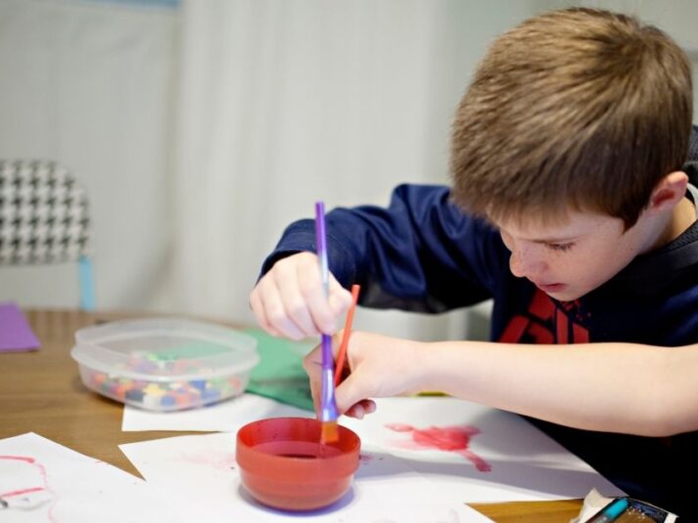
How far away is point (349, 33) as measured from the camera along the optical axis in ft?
5.47

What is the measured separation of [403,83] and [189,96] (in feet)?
1.49

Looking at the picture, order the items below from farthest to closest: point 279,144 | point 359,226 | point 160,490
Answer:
point 279,144
point 359,226
point 160,490

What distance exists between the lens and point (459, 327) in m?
1.81

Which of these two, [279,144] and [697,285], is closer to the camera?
[697,285]

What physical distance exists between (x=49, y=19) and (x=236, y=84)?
45cm

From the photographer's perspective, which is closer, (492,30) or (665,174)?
(665,174)

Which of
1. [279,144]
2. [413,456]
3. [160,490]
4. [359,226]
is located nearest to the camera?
[160,490]

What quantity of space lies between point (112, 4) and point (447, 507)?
153 centimetres

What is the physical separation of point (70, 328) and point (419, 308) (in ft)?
1.60

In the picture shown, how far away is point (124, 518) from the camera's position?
581mm

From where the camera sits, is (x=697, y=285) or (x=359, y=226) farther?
(x=359, y=226)

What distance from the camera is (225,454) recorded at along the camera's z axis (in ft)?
2.37

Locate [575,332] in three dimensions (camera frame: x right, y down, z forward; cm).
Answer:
(25, 8, 86)

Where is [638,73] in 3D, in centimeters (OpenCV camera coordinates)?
(25, -16, 67)

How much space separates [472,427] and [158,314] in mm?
611

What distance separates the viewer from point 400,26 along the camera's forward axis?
1670 mm

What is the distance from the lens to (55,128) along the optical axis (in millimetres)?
1820

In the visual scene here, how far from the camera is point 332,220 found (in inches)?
39.9

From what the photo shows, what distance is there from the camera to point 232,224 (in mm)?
1758

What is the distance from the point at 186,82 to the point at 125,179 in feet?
1.09

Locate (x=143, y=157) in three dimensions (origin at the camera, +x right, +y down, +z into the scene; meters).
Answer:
(-0.48, -0.25, 1.91)

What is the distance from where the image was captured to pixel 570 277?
2.45 ft
